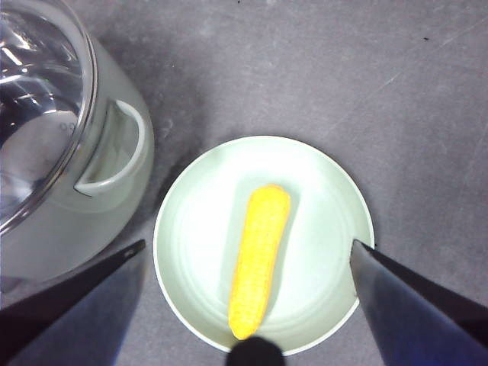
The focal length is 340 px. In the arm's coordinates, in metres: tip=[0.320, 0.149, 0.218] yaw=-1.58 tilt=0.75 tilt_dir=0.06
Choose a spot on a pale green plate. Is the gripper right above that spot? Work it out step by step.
Pale green plate: pixel (202, 213)
Going straight down, the gripper lands at: (259, 286)
Error right in the picture ~ -0.059 m
Error up in the picture ~ 0.073 m
Picture right, in the arm's axes = (cos(yaw), sin(yaw)) = (cos(-1.58), sin(-1.58)) = (-0.009, -1.000)
Picture up, in the arm's axes = (-sin(yaw), cos(yaw)) = (1.000, -0.009)
Move = error right * picture right + error up * picture up = -0.059 * (-0.009, -1.000) + 0.073 * (1.000, -0.009) = (0.074, 0.058) m
Target = tip + move = (0.320, 0.149) + (0.074, 0.058) = (0.394, 0.207) m
Length of the move = sqrt(0.074**2 + 0.058**2) = 0.094 m
Lined up (within 0.02 m)? 0.094 >= 0.02, so no
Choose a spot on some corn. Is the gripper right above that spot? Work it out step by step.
Corn: pixel (268, 205)
Going straight down, the gripper lands at: (259, 286)
Error right in the picture ~ 0.008 m
Error up in the picture ~ 0.069 m
Picture right, in the arm's axes = (cos(yaw), sin(yaw)) = (cos(-1.58), sin(-1.58)) = (-0.009, -1.000)
Picture up, in the arm's axes = (-sin(yaw), cos(yaw)) = (1.000, -0.009)
Move = error right * picture right + error up * picture up = 0.008 * (-0.009, -1.000) + 0.069 * (1.000, -0.009) = (0.069, -0.009) m
Target = tip + move = (0.320, 0.149) + (0.069, -0.009) = (0.389, 0.140) m
Length of the move = sqrt(0.069**2 + (-0.009)**2) = 0.070 m
Lined up (within 0.02 m)? 0.070 >= 0.02, so no
